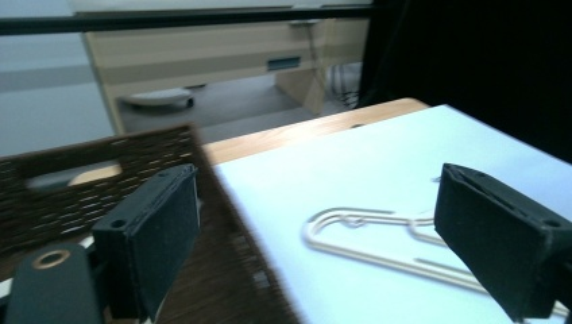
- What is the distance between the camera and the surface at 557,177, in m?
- About 0.505 meters
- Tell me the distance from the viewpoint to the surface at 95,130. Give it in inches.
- About 50.9 inches
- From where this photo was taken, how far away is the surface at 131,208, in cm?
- About 6.9 centimeters
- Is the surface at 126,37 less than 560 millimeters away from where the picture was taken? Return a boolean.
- False
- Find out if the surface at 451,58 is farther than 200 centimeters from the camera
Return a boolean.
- False
